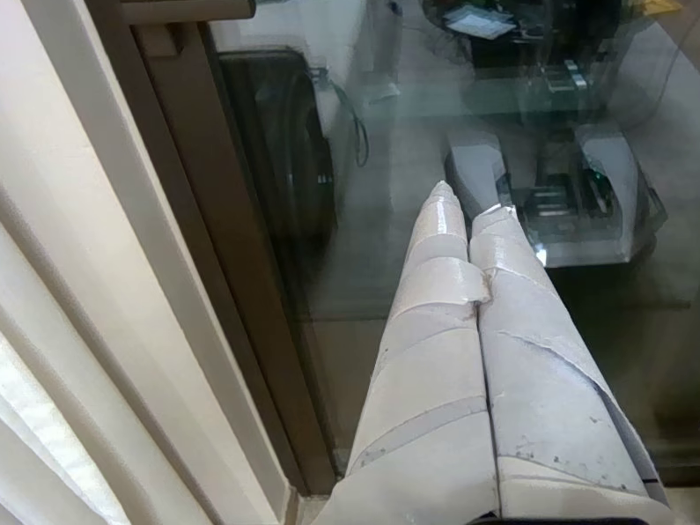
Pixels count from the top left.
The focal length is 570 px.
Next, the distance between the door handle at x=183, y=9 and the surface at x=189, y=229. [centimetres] About 26.5 centimetres, straight-line.
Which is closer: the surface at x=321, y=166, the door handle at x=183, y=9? The door handle at x=183, y=9, I think.
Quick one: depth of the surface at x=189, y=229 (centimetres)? Looks like 67.0 centimetres.
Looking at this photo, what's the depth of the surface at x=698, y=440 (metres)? It's roughly 0.997 metres from the lens.
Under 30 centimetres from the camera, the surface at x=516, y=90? No
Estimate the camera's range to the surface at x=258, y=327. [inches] 31.6 inches.
